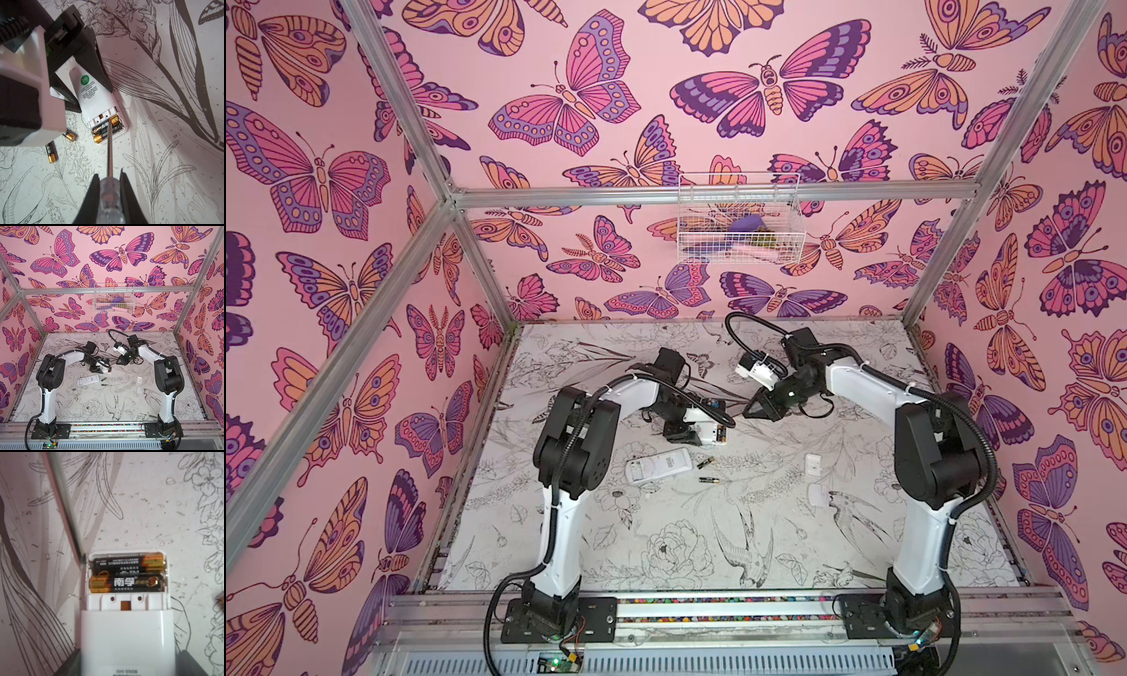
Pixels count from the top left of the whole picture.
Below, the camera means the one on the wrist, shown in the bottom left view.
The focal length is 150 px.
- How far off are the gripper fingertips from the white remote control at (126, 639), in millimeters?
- 21 mm away.
